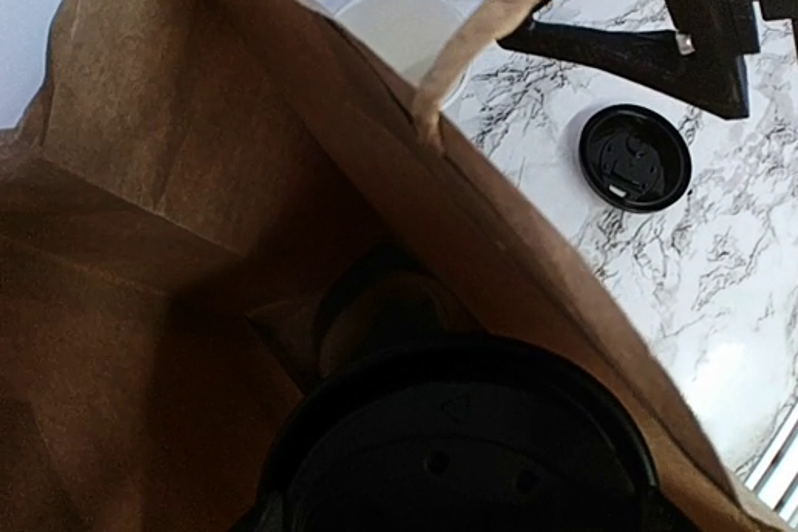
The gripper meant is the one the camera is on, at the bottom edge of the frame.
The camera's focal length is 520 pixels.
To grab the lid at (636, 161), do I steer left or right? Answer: Right.
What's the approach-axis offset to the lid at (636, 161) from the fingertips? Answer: 0.311m.
